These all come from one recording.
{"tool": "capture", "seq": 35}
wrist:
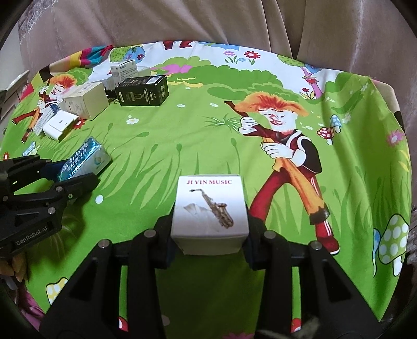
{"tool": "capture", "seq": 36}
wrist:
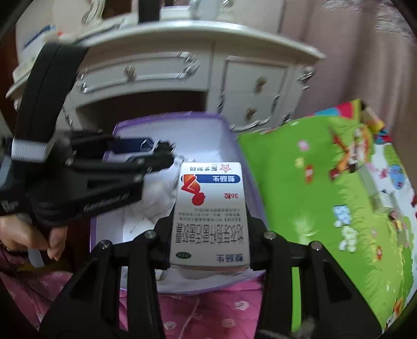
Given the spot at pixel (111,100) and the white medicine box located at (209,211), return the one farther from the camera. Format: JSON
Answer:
{"value": "spot at pixel (111,100)"}
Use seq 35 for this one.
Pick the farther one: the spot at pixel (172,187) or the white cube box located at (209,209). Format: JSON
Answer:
{"value": "spot at pixel (172,187)"}
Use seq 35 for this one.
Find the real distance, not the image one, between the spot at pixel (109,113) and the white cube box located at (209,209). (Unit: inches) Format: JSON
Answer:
{"value_in": 9.7}
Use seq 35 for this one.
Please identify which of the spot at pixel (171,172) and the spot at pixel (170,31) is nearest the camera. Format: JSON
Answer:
{"value": "spot at pixel (171,172)"}
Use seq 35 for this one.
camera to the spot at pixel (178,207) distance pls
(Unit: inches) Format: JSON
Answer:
{"value_in": 3.3}
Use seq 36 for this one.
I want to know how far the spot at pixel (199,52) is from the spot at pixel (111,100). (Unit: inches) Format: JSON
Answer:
{"value_in": 17.3}
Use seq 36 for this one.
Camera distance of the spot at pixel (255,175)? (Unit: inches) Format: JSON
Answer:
{"value_in": 9.6}
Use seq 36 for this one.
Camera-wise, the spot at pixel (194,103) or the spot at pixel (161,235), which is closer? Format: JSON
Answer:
{"value": "spot at pixel (161,235)"}
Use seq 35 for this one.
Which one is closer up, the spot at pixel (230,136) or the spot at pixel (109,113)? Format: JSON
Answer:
{"value": "spot at pixel (230,136)"}
